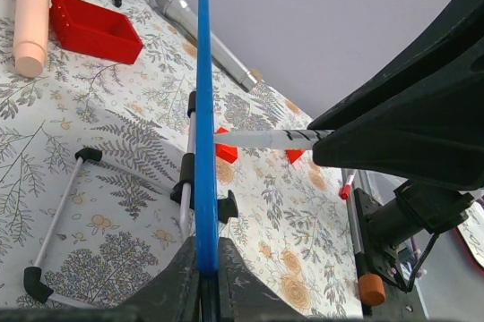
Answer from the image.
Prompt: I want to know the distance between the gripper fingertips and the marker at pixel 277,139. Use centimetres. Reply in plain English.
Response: The distance separating the marker at pixel 277,139 from the fingertips is 7.2 cm.

